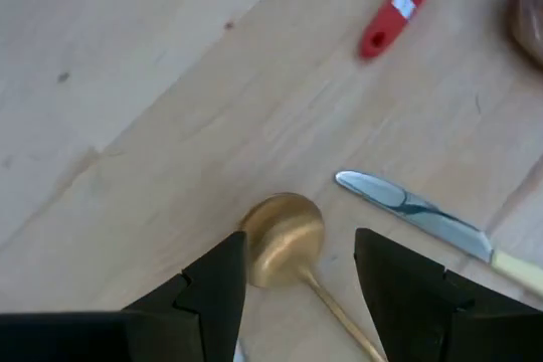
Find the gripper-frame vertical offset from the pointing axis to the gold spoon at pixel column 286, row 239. 2.2 cm down
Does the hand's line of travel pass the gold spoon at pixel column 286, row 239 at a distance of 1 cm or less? no
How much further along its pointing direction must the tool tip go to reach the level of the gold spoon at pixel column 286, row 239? 3.9 cm
